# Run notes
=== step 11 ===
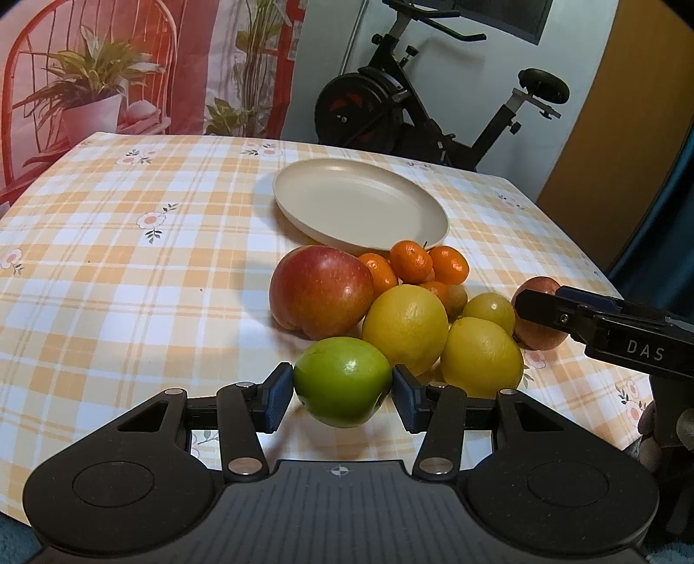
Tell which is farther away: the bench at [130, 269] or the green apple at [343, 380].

The bench

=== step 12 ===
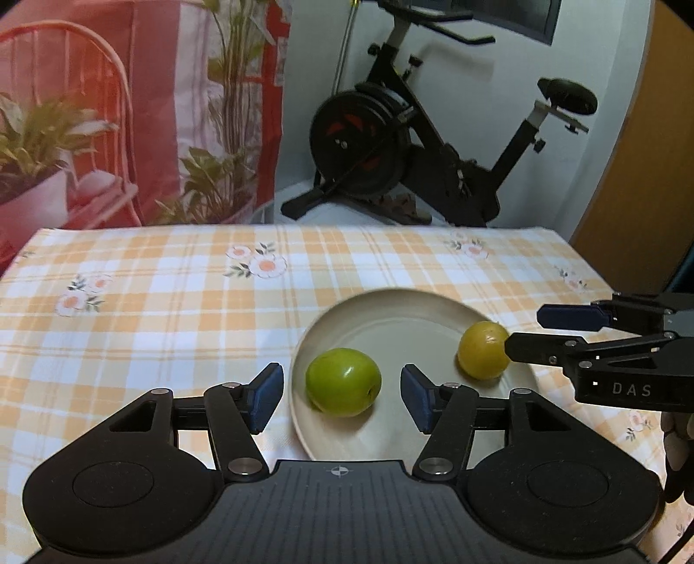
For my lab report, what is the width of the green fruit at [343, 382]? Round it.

0.05m

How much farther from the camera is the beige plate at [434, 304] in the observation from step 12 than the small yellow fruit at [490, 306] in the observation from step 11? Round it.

0.05m

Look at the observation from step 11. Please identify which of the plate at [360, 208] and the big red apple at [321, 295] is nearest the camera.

The big red apple

